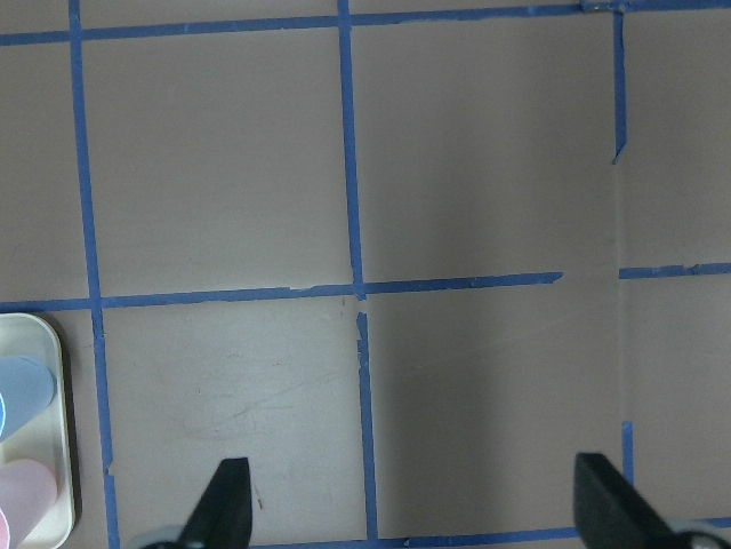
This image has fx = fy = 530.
Prompt: What depth would a depth sensor at the camera report for the cup seen at (26,380)?
Response: Looking through the camera, the cup seen at (26,380) is about 44.7 cm away.

Prompt: What lateral offset do the fingertips have to make up to be aligned with the cup seen at (26,380)?
Response: The lateral offset of the cup seen at (26,380) from the gripper fingertips is 30.4 cm to the left.

